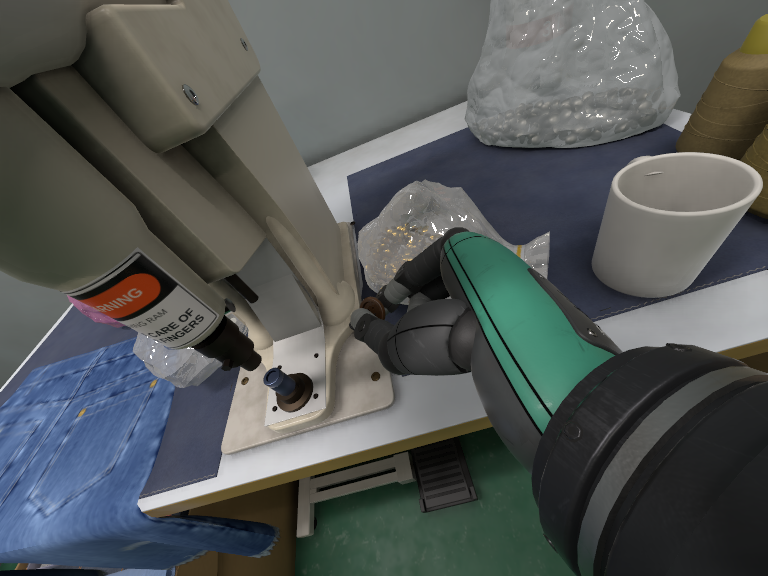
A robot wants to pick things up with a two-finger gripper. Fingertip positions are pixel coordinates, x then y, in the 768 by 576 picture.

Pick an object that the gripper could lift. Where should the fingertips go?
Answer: [[598, 205], [748, 225]]

